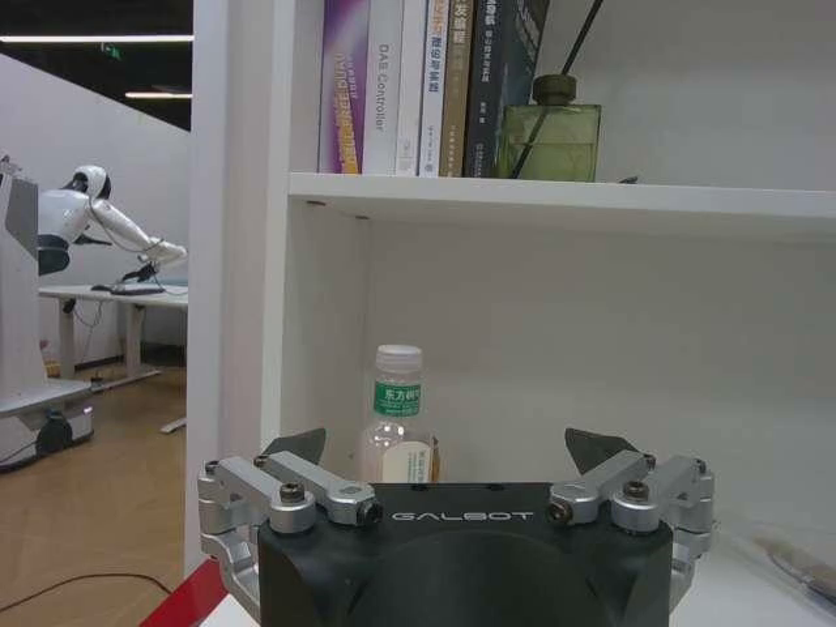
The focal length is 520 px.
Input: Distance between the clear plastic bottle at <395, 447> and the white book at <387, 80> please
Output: 32.0 cm
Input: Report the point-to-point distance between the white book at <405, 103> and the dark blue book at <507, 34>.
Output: 10.8 cm
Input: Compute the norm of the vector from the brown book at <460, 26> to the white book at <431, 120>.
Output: 8.0 cm
